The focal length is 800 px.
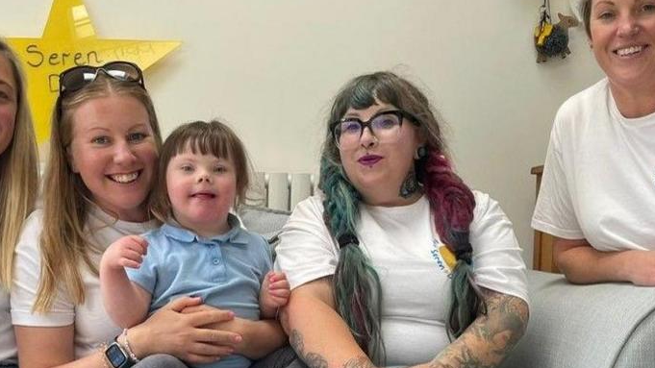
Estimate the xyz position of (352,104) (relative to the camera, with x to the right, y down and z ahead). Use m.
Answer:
(0.05, -0.15, 1.51)

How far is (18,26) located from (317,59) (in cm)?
89

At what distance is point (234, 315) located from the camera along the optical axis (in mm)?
1404

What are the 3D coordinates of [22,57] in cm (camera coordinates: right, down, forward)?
(-90, -37, 235)

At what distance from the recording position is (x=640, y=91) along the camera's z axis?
1508 millimetres

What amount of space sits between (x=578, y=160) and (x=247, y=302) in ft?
2.28

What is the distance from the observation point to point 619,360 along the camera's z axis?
123 cm

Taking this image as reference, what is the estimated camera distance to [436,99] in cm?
255

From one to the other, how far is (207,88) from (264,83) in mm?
174

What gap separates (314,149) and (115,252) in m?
1.28

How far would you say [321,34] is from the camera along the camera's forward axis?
249 cm

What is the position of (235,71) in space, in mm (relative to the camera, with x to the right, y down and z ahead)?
(-283, -343, 2464)

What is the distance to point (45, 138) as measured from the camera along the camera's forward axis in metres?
2.37

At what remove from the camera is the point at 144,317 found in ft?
4.55

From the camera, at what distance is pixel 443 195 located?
4.90ft

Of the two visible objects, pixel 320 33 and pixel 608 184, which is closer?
pixel 608 184

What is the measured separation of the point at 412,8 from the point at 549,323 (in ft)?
4.44

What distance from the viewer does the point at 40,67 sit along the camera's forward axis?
2.37m

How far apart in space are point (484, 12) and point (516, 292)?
4.50ft

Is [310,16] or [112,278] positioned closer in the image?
[112,278]

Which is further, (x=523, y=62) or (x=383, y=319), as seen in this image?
(x=523, y=62)
